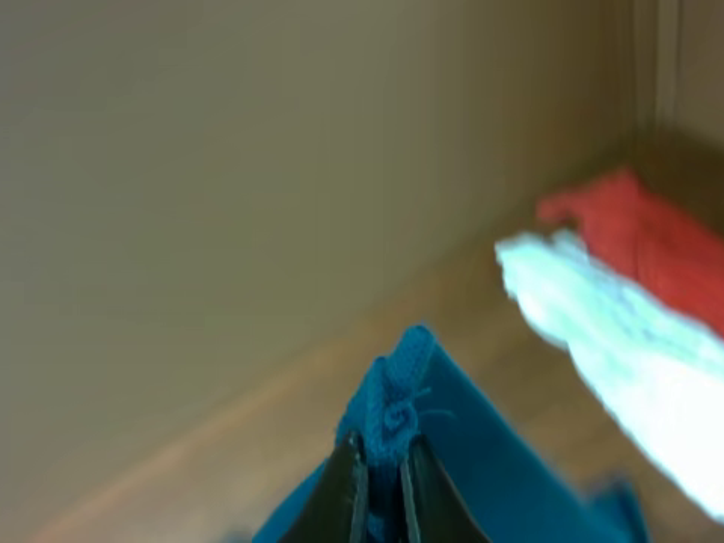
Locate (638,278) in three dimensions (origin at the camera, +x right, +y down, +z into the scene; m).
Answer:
(0.334, 0.008, 0.568)

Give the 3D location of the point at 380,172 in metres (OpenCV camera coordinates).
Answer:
(0.025, -0.125, 0.618)

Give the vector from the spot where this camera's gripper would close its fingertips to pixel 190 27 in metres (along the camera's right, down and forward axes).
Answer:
(-0.162, -0.258, 0.360)

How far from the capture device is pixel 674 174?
2.149ft

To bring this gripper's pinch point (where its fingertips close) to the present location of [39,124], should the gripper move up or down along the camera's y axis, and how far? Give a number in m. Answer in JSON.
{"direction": "up", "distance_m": 0.169}

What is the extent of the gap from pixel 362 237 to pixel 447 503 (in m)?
0.612

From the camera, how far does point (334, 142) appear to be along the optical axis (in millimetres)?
572

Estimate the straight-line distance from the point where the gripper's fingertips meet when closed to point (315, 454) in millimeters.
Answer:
602

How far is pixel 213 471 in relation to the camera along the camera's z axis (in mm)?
723

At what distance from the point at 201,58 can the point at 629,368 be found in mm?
545

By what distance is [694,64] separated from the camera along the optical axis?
63.0cm

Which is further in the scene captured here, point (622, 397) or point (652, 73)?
point (652, 73)

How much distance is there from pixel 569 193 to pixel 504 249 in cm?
13.6

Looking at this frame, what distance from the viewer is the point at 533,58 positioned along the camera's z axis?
0.592 metres

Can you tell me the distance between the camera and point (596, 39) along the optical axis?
605 millimetres

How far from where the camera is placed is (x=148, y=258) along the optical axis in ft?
1.913

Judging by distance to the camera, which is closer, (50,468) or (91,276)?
(91,276)

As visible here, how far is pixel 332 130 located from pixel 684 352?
454 millimetres

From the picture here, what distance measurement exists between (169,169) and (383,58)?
25.9cm

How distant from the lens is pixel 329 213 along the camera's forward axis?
0.628m

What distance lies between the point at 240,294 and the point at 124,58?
31.1 cm

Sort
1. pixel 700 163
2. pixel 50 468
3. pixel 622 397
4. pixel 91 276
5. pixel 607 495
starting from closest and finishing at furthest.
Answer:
pixel 607 495
pixel 622 397
pixel 91 276
pixel 700 163
pixel 50 468

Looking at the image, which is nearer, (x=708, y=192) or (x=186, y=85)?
(x=186, y=85)

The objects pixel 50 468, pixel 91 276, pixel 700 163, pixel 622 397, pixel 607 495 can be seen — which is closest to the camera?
pixel 607 495

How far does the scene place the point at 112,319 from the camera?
0.617 m

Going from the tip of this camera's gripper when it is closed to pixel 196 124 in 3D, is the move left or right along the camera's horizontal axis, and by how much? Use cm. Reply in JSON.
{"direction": "left", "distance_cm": 17.4}

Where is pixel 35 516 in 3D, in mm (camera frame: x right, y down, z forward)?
(-507, 382, 789)
